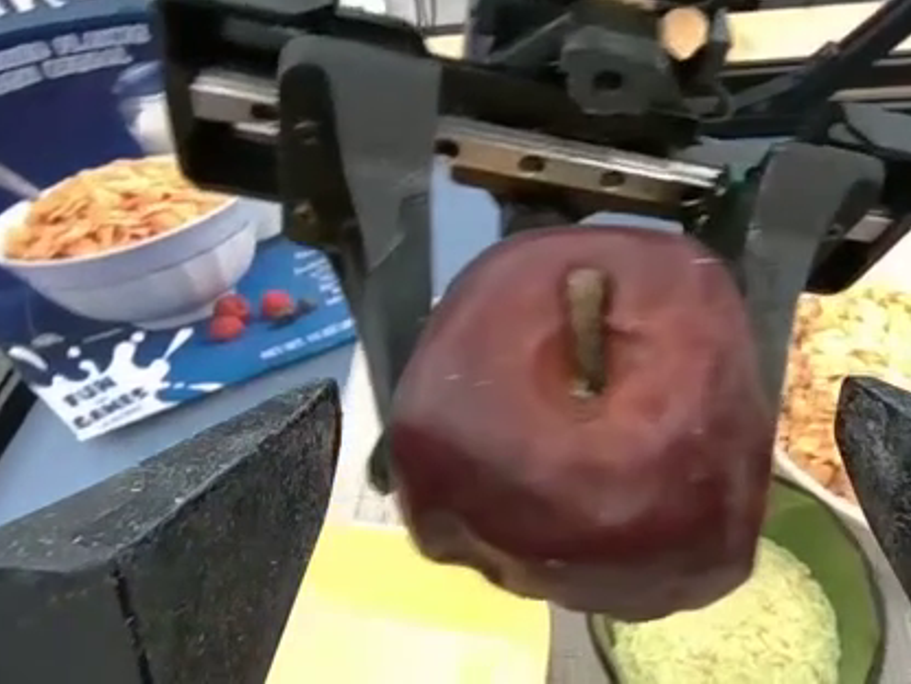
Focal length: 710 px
Query: Would you say the white bowl at [147, 286] is less than 50 cm from the gripper's fingertips? (Y/N)
Result: Y
Query: How big is the sideways gap from the hand to the shiny bowl at [804, 527], and which way?
Result: 8 cm to the right
Query: Advance the TCP 16 cm along its approach direction: would it remain short of the shiny bowl at [804, 527]? (Y/N)
Result: N
Query: in my own camera frame should I move up or down so I'm pointing straight at the shiny bowl at [804, 527]
Result: down
